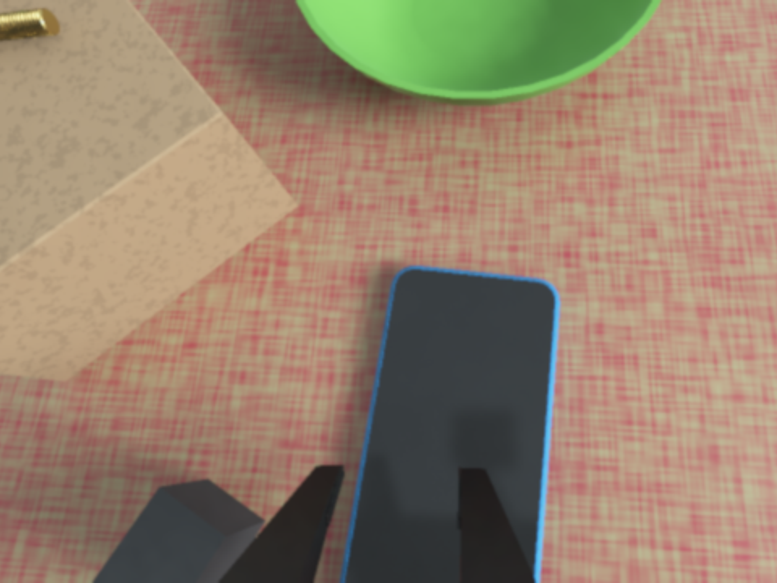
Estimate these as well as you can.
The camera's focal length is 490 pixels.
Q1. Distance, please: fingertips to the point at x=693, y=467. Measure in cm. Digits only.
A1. 10.9

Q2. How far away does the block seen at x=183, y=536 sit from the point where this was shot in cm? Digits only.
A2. 15.4

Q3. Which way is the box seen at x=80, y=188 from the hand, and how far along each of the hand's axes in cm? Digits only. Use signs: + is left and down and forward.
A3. (+9.9, -7.6, +3.6)

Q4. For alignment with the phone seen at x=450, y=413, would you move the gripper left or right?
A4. right

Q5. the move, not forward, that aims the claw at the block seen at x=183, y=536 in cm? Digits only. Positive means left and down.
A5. (+7.0, +2.5)

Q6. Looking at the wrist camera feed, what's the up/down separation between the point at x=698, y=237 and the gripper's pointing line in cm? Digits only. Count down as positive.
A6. -4.6

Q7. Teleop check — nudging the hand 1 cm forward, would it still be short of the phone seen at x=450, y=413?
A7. yes

